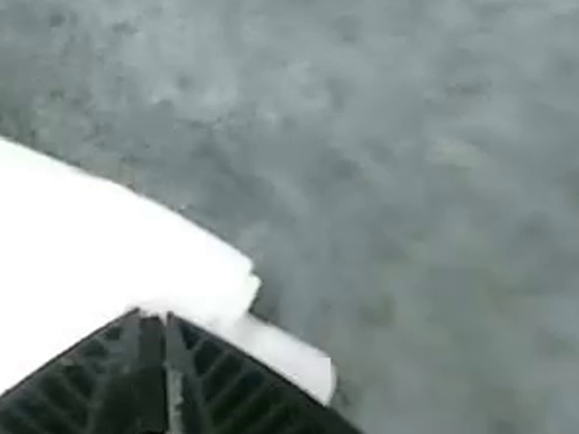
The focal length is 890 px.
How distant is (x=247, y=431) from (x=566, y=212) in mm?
80

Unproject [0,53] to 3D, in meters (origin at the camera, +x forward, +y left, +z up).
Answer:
(0.136, 0.045, 0.026)

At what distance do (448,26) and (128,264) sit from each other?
65 mm

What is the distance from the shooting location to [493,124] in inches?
5.97

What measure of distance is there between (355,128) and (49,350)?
0.209ft

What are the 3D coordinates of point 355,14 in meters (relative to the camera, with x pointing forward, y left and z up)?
(0.142, -0.010, 0.032)

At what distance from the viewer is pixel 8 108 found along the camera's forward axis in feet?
0.457

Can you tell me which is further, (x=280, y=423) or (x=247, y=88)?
(x=247, y=88)

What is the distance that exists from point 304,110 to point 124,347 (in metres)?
0.050

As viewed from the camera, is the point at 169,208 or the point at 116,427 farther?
the point at 169,208

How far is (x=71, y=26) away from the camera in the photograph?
13.6 centimetres

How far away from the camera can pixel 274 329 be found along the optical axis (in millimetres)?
156

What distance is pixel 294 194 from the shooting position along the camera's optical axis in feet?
0.492

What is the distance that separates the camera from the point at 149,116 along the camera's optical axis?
14.3cm

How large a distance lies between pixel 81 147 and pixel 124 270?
0.022 metres

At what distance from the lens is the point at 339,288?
157 mm

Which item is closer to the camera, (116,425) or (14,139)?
(116,425)

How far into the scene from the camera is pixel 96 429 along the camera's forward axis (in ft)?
0.343

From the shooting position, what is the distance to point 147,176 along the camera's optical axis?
0.146 meters

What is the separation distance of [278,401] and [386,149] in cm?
5.5

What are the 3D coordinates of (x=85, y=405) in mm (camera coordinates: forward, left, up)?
(108, 25, -23)
